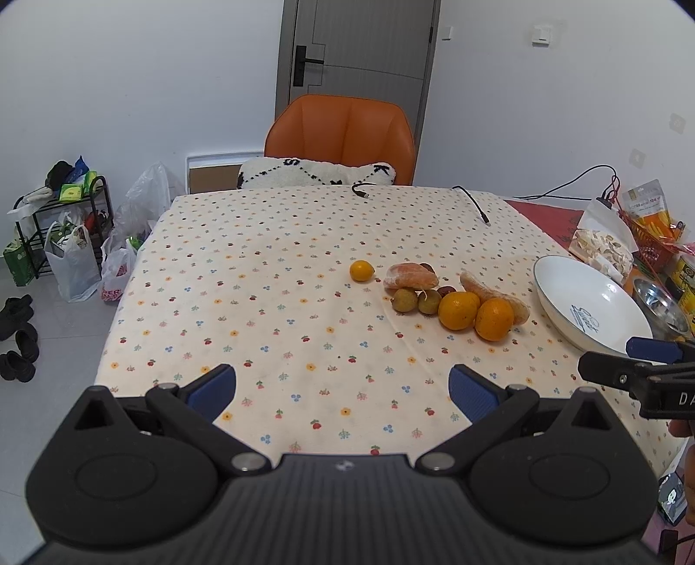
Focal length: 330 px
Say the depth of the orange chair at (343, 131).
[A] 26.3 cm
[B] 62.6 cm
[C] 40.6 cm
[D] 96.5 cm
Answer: D
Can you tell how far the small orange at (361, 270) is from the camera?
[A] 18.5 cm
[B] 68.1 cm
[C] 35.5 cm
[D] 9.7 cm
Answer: C
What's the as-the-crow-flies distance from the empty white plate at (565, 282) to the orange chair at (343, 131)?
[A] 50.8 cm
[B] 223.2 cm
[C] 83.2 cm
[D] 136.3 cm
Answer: C
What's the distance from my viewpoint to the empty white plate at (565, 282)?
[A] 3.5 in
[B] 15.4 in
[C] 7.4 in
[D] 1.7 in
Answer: B
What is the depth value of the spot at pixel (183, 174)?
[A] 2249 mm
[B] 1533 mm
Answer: B
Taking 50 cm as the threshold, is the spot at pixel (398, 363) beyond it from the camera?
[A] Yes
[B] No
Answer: B
